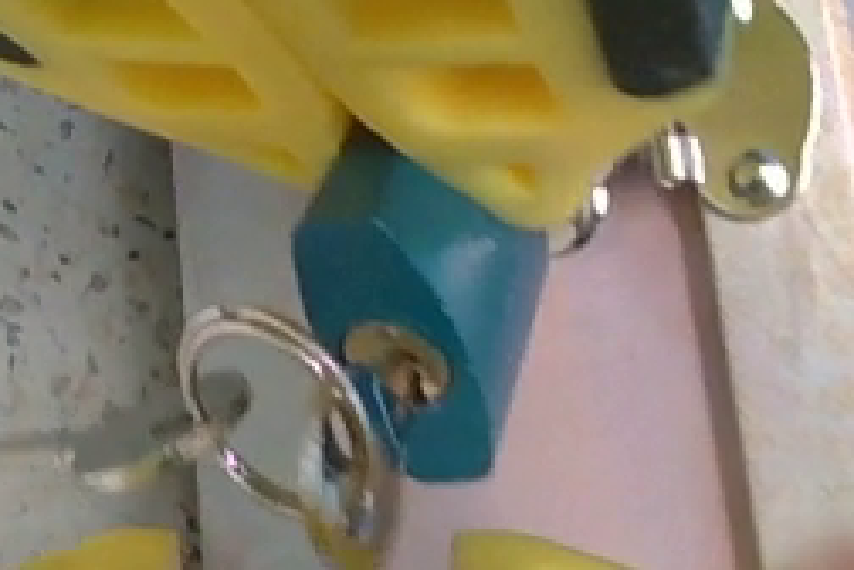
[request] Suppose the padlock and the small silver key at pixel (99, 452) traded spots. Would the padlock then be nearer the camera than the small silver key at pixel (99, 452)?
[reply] No
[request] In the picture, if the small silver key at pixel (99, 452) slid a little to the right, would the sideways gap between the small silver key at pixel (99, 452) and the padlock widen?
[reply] No
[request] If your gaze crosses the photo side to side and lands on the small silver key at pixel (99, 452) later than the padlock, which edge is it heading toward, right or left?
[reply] Left
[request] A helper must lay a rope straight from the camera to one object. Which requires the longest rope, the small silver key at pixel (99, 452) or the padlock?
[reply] The small silver key
